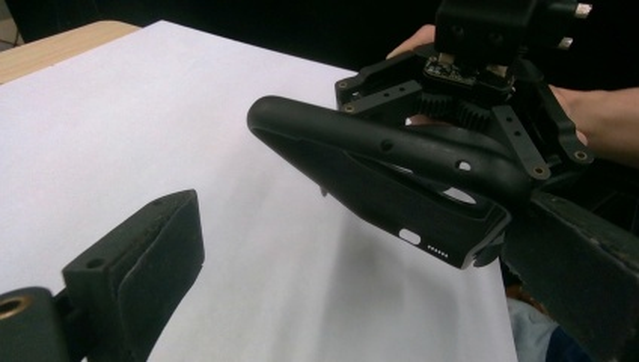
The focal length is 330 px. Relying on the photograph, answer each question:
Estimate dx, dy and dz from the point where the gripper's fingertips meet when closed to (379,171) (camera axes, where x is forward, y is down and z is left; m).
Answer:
(0.007, -0.011, -0.012)

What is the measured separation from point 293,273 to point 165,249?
162 mm

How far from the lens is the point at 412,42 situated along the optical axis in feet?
0.707

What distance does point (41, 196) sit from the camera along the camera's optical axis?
9.33 inches

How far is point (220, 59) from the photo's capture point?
44.7cm

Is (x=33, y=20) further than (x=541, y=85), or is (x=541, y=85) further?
(x=33, y=20)

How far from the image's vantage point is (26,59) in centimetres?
40.1

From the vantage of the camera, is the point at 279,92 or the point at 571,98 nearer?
the point at 571,98

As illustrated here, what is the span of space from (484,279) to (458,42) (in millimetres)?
180

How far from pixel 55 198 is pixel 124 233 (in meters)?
0.227

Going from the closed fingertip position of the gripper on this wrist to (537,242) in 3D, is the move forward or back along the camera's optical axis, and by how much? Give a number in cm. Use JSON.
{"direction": "back", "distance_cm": 3.7}

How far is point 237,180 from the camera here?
0.285 meters

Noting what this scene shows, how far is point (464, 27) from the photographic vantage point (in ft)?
0.524

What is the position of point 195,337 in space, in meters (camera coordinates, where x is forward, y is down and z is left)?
(0.186, 0.090, 0.072)

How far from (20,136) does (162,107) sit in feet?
0.387

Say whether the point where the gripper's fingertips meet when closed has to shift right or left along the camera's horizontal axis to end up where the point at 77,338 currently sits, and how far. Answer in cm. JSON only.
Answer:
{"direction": "left", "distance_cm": 5.2}

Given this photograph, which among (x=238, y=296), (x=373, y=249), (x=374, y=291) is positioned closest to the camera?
(x=238, y=296)

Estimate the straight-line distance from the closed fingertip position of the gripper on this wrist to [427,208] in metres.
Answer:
0.034

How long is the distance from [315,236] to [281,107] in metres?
0.161

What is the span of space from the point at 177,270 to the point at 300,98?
13.78 inches

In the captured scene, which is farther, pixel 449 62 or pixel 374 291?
pixel 374 291

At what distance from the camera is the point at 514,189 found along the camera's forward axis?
7.5 cm

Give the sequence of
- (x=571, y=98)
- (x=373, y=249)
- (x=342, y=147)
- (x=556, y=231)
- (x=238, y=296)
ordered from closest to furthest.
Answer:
1. (x=556, y=231)
2. (x=342, y=147)
3. (x=238, y=296)
4. (x=373, y=249)
5. (x=571, y=98)

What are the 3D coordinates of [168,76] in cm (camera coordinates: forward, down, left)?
(39.1, -12.6, 18.3)

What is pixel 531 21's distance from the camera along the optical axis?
0.149 m

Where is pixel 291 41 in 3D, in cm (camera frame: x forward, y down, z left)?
(92.3, -39.4, 8.0)

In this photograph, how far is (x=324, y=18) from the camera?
848 millimetres
